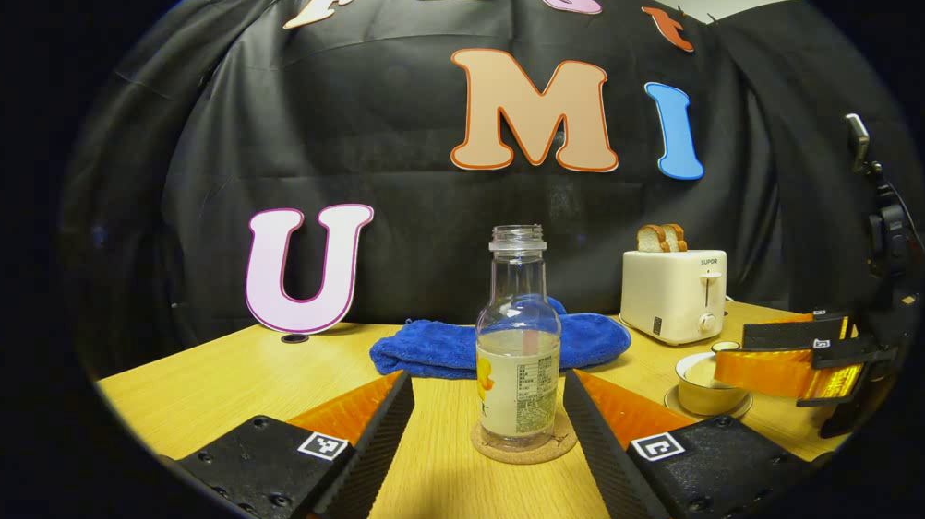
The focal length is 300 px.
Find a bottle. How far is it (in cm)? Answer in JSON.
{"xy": [518, 327], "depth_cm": 16.8}
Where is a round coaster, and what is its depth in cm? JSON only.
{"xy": [563, 438], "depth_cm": 18.0}
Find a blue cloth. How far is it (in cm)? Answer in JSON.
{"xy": [428, 348], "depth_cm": 35.8}
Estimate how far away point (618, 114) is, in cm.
58.0
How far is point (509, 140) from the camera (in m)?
0.565
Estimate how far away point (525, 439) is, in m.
0.170
